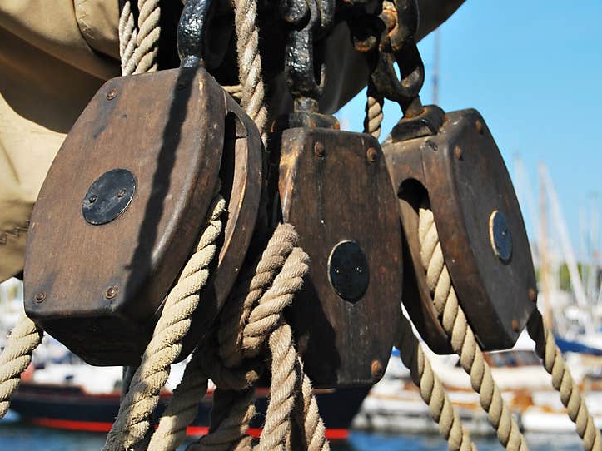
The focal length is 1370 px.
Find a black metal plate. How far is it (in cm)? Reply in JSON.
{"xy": [349, 270], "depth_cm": 120.8}
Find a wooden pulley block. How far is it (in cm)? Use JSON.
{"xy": [139, 211], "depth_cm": 105.4}
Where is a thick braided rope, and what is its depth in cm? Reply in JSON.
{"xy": [157, 360], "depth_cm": 104.2}
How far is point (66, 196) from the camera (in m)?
1.096
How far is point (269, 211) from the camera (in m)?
1.177
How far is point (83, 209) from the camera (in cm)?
107.8
